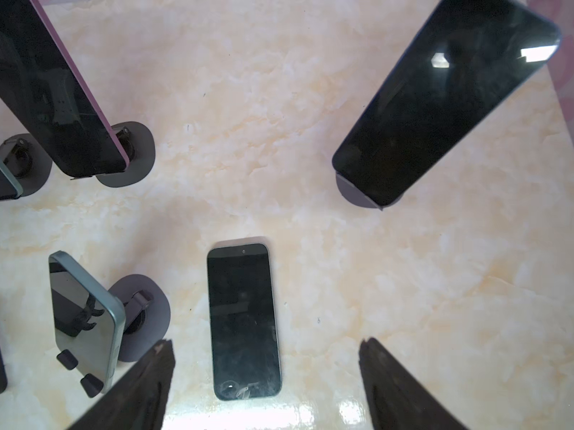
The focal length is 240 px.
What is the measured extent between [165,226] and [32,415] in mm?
232

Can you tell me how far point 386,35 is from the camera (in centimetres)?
34.0

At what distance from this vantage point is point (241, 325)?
252mm

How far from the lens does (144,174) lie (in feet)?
0.94

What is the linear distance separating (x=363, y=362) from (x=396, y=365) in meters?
0.01

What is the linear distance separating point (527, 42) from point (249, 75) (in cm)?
26.5

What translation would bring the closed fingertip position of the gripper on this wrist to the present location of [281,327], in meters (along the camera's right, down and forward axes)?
(0.003, 0.063, 0.167)

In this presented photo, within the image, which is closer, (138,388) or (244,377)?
(138,388)

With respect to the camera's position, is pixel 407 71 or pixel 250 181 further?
pixel 250 181

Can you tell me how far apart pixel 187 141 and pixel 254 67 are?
0.430 feet

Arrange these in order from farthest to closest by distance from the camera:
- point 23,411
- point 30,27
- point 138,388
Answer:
point 23,411 > point 30,27 > point 138,388

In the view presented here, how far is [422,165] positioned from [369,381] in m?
0.18

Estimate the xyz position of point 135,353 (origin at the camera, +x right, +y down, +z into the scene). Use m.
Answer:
(-0.166, 0.142, 0.248)

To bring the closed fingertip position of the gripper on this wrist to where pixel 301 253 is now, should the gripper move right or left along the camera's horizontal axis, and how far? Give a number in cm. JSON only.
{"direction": "right", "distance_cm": 2.6}

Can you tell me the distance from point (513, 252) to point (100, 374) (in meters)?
0.43

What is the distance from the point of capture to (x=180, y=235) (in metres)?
0.28

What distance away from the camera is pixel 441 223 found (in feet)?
0.96

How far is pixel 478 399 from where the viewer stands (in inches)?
10.18

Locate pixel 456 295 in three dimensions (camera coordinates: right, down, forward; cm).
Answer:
(18.0, 8.1, 27.7)

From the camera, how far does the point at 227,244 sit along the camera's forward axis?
276mm

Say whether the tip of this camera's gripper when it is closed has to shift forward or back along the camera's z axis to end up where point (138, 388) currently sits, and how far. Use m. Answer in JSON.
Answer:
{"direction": "back", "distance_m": 0.025}

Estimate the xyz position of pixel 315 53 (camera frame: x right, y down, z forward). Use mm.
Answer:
(37, -204, 330)

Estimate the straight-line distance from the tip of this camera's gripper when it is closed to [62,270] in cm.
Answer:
16.1

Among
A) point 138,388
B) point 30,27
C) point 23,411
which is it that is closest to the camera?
point 138,388

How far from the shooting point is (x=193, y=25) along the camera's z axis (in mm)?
333

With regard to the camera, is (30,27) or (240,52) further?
(240,52)

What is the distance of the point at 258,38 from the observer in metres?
0.33
